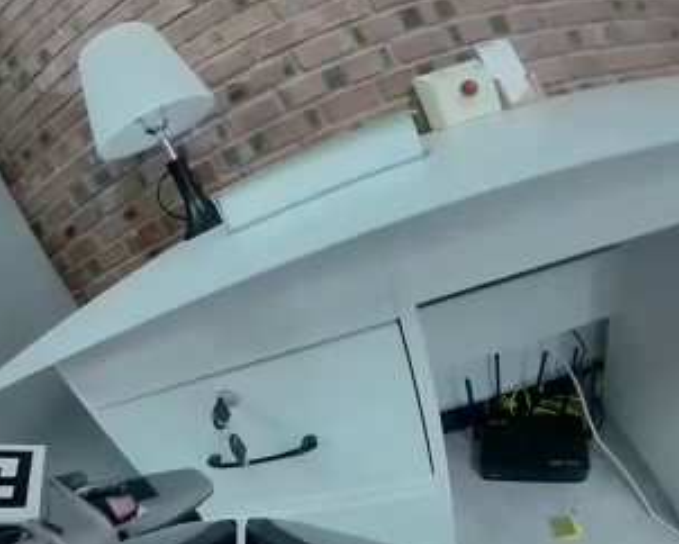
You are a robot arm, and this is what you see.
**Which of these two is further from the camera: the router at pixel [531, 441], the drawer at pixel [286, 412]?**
router

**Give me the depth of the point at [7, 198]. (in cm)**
57.8

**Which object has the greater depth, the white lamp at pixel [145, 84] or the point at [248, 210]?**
white lamp at pixel [145, 84]

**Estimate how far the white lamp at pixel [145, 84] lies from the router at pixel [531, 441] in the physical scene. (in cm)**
103.3

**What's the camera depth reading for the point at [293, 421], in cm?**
26.0

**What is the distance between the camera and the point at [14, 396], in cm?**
41.6

